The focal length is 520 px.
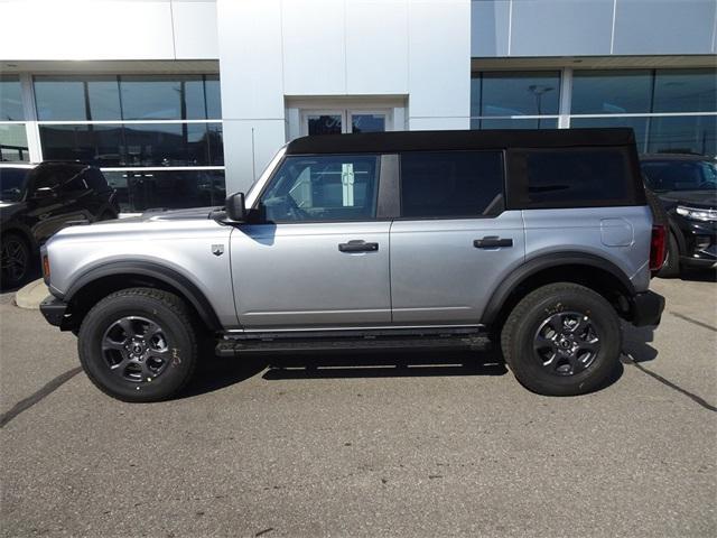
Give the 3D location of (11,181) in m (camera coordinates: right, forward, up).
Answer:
(-5.44, 8.13, 1.38)

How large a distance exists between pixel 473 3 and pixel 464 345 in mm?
9094

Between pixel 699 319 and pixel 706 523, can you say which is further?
pixel 699 319

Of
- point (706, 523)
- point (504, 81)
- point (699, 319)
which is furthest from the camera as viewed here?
point (504, 81)

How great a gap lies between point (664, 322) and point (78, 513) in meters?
5.79

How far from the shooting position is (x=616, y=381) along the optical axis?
4125mm

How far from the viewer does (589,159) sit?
385 cm

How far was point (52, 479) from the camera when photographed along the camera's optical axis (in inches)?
115

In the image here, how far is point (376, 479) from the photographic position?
286 centimetres

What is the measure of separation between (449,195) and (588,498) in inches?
84.5

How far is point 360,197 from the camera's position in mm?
3842

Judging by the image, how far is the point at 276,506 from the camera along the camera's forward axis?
8.70 feet

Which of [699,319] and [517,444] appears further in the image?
[699,319]

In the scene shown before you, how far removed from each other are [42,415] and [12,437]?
1.09ft

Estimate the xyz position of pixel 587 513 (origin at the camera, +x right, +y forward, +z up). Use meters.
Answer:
(1.12, 2.54, -1.20)

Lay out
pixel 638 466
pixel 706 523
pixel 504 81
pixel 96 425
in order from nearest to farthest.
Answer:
pixel 706 523 < pixel 638 466 < pixel 96 425 < pixel 504 81

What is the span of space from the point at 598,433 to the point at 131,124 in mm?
12523

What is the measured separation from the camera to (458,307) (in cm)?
381

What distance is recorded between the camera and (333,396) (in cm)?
390

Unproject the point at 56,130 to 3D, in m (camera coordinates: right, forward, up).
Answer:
(-7.47, 12.84, 3.43)

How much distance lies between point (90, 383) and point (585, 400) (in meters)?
3.88

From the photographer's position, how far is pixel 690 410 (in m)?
3.62

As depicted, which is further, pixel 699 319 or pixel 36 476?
pixel 699 319
